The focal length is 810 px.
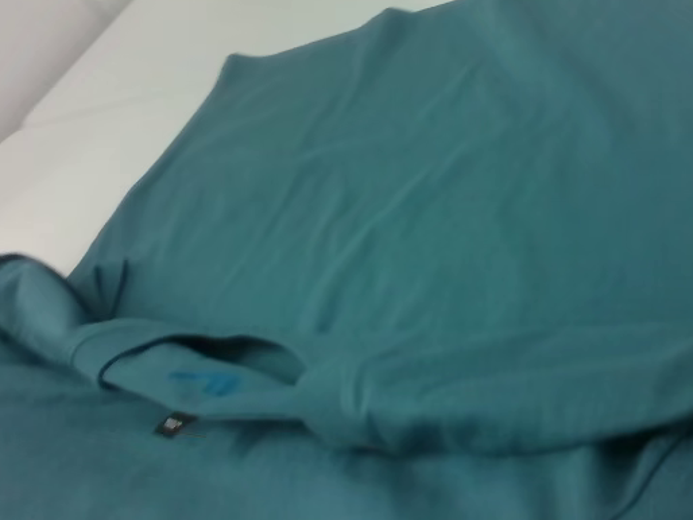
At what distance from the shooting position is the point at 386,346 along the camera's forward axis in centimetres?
35.9

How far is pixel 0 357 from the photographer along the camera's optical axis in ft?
1.66

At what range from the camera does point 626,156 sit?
379mm

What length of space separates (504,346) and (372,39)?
1.118ft

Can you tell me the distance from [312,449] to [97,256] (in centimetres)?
30.0

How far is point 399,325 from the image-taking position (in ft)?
1.25

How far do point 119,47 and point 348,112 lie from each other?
0.55m

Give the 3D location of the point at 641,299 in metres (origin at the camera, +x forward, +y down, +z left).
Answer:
(0.325, 0.016, -0.118)

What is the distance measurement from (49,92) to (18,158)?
0.15 metres

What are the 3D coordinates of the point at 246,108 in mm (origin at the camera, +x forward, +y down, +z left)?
(648, -120, 79)

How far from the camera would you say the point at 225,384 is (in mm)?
381

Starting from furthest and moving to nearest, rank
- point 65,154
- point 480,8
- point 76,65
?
point 76,65
point 65,154
point 480,8

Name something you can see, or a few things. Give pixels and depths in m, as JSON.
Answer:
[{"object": "collar", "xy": [189, 373], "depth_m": 0.393}, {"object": "table", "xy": [109, 116], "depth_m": 0.834}, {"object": "blue shirt", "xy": [488, 212], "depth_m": 0.404}, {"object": "label", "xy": [173, 426], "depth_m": 0.405}]

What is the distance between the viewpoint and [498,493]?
286 mm

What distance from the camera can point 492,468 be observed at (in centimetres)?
29.6

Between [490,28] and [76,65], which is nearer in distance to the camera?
[490,28]

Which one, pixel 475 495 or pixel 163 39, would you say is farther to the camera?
pixel 163 39

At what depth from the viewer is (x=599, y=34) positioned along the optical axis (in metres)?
0.46
